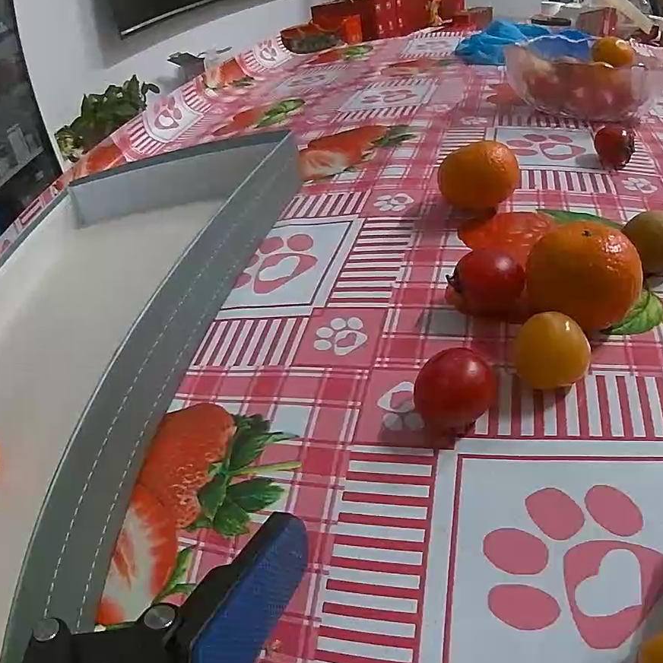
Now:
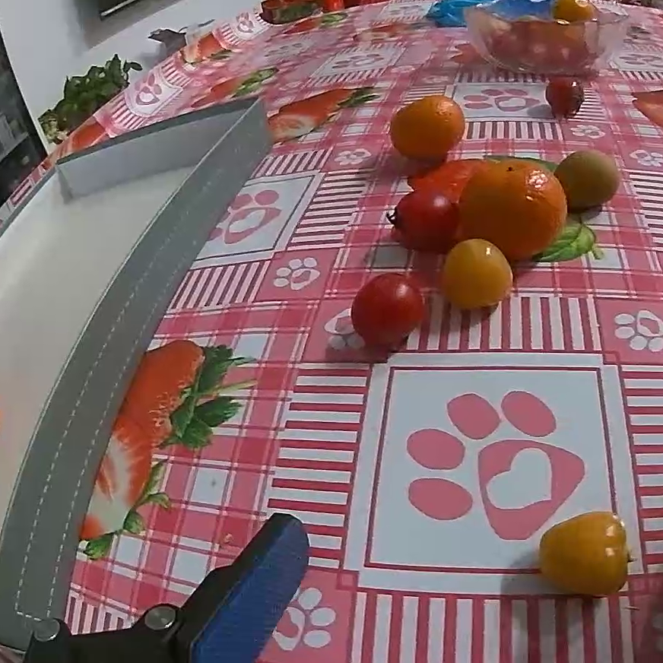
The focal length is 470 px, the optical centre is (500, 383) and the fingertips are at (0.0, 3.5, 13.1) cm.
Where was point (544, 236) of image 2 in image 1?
[621, 308]
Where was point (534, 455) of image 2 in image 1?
[623, 557]
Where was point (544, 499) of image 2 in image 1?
[634, 604]
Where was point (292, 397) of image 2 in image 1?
[344, 484]
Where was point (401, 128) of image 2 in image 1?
[454, 175]
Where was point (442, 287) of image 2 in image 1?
[511, 362]
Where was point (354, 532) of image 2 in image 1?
[427, 644]
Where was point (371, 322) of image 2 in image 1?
[438, 404]
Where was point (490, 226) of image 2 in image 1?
[564, 295]
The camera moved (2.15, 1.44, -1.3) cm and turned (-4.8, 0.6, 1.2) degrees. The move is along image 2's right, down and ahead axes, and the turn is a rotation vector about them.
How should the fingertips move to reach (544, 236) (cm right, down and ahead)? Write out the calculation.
Same point in image 1: (621, 308)
Lens distortion: small
With the camera's turn undone = (621, 308) rotated by (4.8, -0.6, -1.2) degrees = (616, 265)
Disparity in x = 616 - 544 = 72 px
Pixels from centre = 616 - 500 = 116 px
Depth = (focal length * move right - pixels from centre * move ahead) / disparity = (470 * 2.15 - 116 * (-1.3)) / 72 = (1010.5 - (-150.8)) / 72 = 1161.3 / 72 = 16.1 cm
Right of the camera ≈ 1.6 cm
Down from the camera ≈ -5.2 cm
From the fingertips = (right, down, depth) - fingertips = (1.6, -5.2, 16.1) - (0.0, 3.5, 13.1) = (1.6, -8.7, 3.0) cm
Would closing now pinch that exact spot? no
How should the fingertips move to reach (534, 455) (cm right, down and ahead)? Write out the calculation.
Same point in image 1: (623, 557)
Lens distortion: large, but it has little effect on this depth
With the camera's turn undone = (623, 557) rotated by (4.8, -0.6, -1.2) degrees = (618, 511)
Disparity in x = 618 - 534 = 84 px
Pixels from centre = 618 - 500 = 118 px
Depth = (focal length * move right - pixels from centre * move ahead) / disparity = (470 * 2.15 - 118 * (-1.3)) / 84 = (1010.5 - (-153.4)) / 84 = 1163.9 / 84 = 13.9 cm
Right of the camera = (x - centre x) * depth / focal length = (534 - 500) * 13.9 / 470 = 1.0 cm
Down from the camera = (y - centre y) * depth / focal length = (455 - 383) * 13.9 / 470 = 2.1 cm
From the fingertips = (right, down, depth) - fingertips = (1.0, 2.1, 13.9) - (0.0, 3.5, 13.1) = (1.0, -1.4, 0.8) cm
Would closing now pinch that exact spot? maybe
